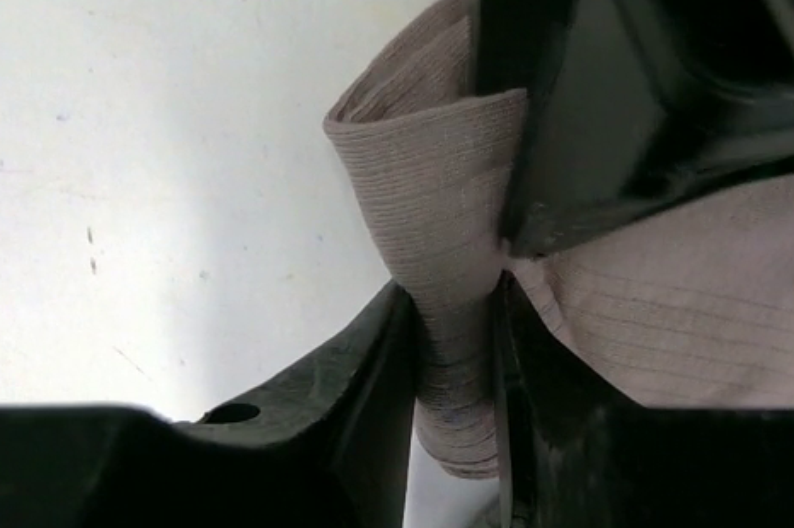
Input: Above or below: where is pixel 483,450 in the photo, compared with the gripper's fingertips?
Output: below
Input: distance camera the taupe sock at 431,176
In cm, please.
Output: 12.5 cm
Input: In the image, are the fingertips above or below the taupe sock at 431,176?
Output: below
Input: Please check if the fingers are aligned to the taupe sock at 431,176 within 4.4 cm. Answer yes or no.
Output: yes
